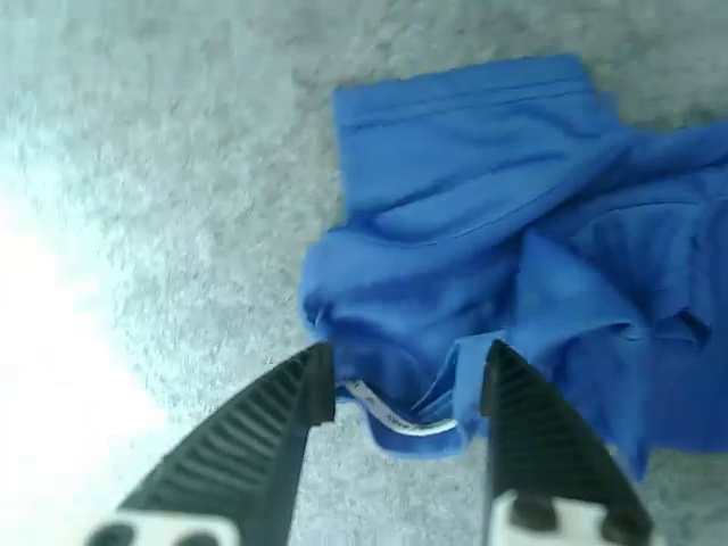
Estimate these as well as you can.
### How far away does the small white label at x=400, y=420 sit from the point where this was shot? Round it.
9 inches.

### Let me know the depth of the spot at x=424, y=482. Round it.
10 inches.

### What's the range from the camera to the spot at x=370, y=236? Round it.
9 inches.

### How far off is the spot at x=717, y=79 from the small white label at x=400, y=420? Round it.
8 inches.

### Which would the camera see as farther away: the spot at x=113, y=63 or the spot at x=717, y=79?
The spot at x=113, y=63.

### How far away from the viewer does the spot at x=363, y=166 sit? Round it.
9 inches.

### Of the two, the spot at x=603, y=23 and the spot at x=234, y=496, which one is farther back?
The spot at x=603, y=23.

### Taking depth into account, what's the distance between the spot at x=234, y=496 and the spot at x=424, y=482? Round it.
8 inches.

